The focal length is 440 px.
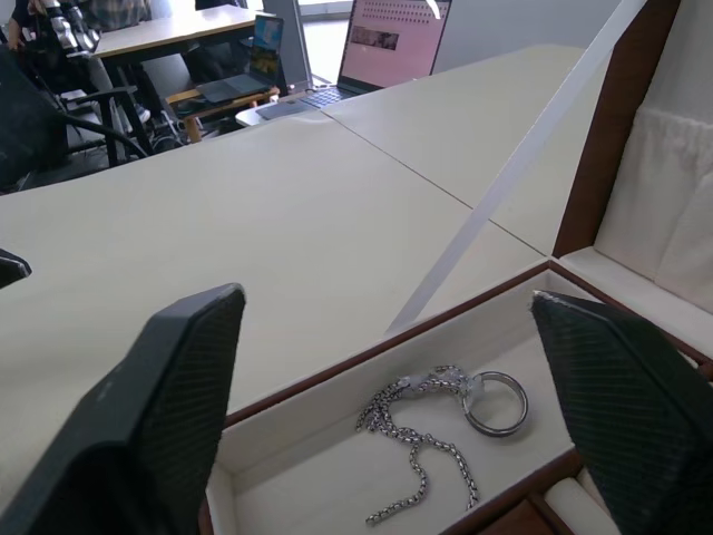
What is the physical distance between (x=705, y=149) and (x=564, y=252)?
6.4 cm

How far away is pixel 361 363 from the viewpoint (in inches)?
6.65

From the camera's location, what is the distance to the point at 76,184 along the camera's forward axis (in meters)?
0.482

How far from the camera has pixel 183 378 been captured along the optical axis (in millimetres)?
65

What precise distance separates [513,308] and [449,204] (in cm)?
17.0

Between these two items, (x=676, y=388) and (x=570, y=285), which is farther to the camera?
(x=570, y=285)

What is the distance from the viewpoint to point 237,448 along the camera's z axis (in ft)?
0.516

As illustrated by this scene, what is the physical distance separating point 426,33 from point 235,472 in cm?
92.3

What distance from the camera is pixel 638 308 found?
0.524 ft

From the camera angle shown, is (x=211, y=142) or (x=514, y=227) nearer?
(x=514, y=227)

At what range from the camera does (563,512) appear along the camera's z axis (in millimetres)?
110

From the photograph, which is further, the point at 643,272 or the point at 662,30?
the point at 643,272

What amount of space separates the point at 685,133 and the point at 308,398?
0.539 ft

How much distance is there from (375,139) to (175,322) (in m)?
0.433

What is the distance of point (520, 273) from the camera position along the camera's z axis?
18.7 centimetres

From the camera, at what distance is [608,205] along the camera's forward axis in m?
0.181

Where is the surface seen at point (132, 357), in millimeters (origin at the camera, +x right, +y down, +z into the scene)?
(-33, 13, 64)

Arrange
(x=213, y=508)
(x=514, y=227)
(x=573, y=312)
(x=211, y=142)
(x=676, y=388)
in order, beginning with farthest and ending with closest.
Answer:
1. (x=211, y=142)
2. (x=514, y=227)
3. (x=213, y=508)
4. (x=573, y=312)
5. (x=676, y=388)

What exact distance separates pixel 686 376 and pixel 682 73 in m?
0.131

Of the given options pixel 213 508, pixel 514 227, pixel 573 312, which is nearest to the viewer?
pixel 573 312

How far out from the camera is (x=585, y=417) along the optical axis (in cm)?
8.1

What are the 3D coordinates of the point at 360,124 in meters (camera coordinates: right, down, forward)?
(0.007, -0.172, 0.520)

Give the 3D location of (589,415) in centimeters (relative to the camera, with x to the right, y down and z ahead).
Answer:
(4.3, 2.7, 7.9)
